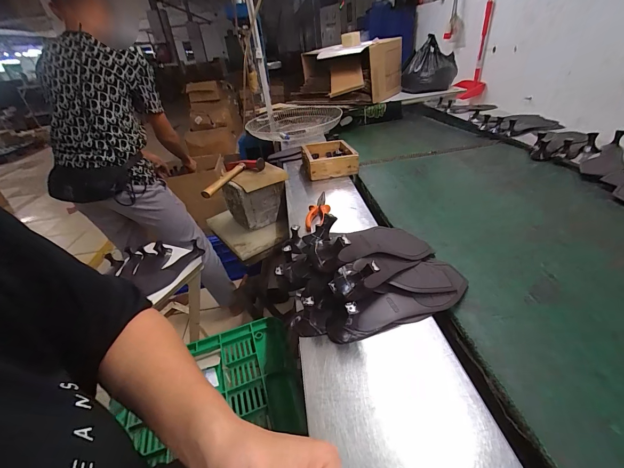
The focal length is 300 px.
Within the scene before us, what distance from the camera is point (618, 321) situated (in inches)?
16.71

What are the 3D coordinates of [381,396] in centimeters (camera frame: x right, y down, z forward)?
(8.2, 19.2, 35.2)

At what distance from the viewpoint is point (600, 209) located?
65.3 centimetres

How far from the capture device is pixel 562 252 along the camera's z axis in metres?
0.552

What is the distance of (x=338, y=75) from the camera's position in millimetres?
1726

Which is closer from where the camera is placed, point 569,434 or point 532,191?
point 569,434

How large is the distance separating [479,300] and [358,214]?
32.2 centimetres

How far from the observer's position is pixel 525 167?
0.879 metres

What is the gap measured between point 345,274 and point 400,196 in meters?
0.440

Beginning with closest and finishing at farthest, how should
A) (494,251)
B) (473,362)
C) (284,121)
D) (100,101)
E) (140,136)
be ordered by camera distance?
(473,362)
(494,251)
(100,101)
(140,136)
(284,121)

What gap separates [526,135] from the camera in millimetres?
1022

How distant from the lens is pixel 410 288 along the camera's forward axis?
462 millimetres

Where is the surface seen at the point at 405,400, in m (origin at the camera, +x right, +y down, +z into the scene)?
(0.108, 0.194, 0.348)

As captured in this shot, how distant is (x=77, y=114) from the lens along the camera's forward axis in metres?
1.013

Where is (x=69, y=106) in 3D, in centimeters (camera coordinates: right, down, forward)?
(-82.2, -43.0, 101.1)

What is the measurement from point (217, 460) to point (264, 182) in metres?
0.746

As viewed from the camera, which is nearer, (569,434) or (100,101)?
(569,434)

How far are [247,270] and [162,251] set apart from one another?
71.1cm

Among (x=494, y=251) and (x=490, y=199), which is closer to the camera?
(x=494, y=251)

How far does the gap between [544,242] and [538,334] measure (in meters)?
0.249

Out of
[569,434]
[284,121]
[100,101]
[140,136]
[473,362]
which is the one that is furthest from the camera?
[284,121]

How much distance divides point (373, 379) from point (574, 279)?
0.396m

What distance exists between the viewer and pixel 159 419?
0.801 feet
